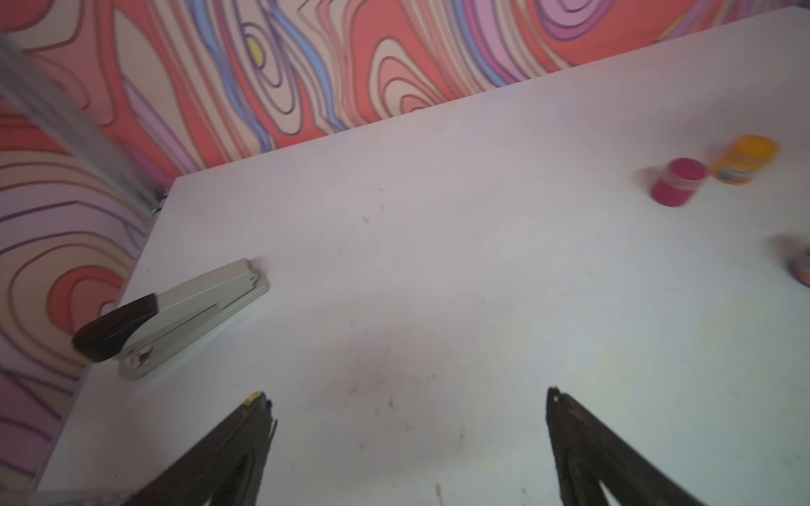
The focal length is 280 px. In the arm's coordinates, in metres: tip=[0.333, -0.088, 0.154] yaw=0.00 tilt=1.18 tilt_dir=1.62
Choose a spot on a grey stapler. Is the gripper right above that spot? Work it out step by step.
Grey stapler: at (144, 331)
Going straight down, the gripper lands at: (432, 460)
Offset right in the picture ≈ -0.258 m
Offset up in the picture ≈ 0.092 m
Picture right, in the arm's axes = (cos(yaw), sin(yaw)) = (cos(0.00), sin(0.00)) = (1.000, 0.000)
Picture up, in the arm's axes = (-sin(yaw), cos(yaw)) = (0.000, 1.000)
Move = offset right × picture right + offset up × picture up = -0.258 × (1.000, 0.000) + 0.092 × (0.000, 1.000) = (-0.258, 0.092) m
Goal = tip + move = (0.333, -0.088) + (-0.258, 0.092) = (0.075, 0.004) m
Length of the move = √((-0.258)² + 0.092²) = 0.274 m
Lined up (within 0.02 m)? 0.274 ≥ 0.02, so no
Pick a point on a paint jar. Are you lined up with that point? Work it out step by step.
Paint jar: at (684, 174)
Going straight down, the gripper lands at: (432, 460)
Offset right in the picture ≈ 0.259 m
Offset up in the picture ≈ 0.204 m
Picture right, in the arm's axes = (cos(yaw), sin(yaw)) = (cos(0.00), sin(0.00)) = (1.000, 0.000)
Picture up, in the arm's axes = (-sin(yaw), cos(yaw)) = (0.000, 1.000)
Move = offset right × picture right + offset up × picture up = 0.259 × (1.000, 0.000) + 0.204 × (0.000, 1.000) = (0.259, 0.204) m
Goal = tip + move = (0.333, -0.088) + (0.259, 0.204) = (0.592, 0.116) m
Length of the move = √(0.259² + 0.204²) = 0.330 m
Lined up (within 0.02 m)? 0.330 ≥ 0.02, so no
